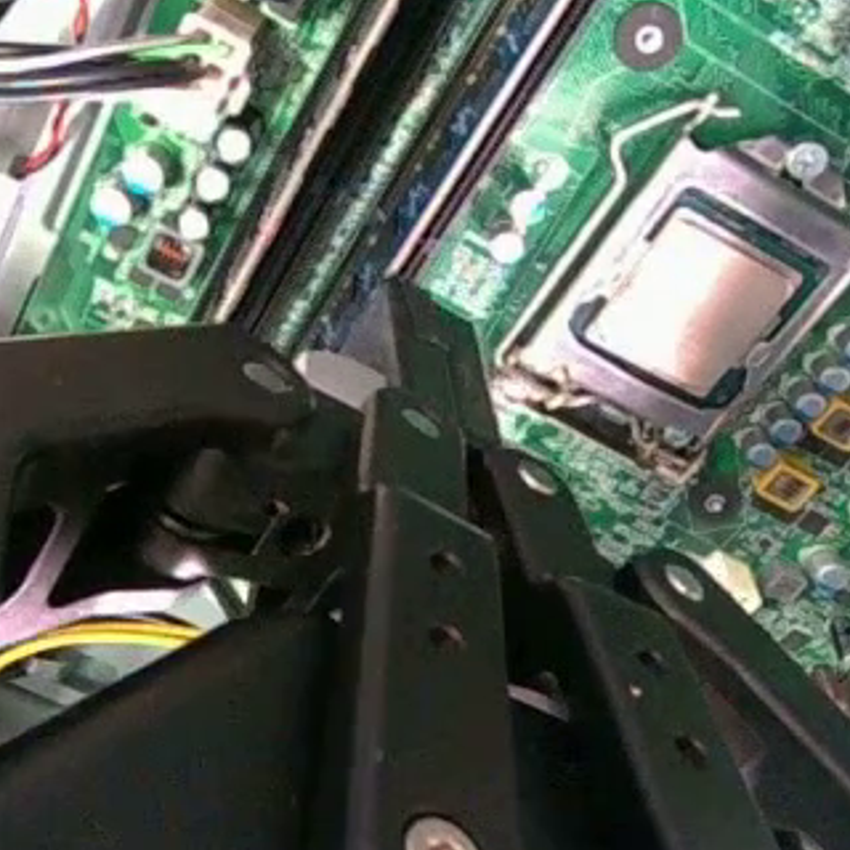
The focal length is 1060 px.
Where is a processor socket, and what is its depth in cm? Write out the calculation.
Pixel: (691, 288)
Opposite edges: (592, 403), (782, 178)
Apparent size = √((782 − 592)² + (403 − 178)²) = 294 px
Actual size ≈ 5.8 cm
Distance from the camera = focal length × actual size / apparent size = 1060 × 5.8 / 294 = 20.9 cm
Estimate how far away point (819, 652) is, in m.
0.26
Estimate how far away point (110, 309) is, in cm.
22.4
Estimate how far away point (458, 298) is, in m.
0.22
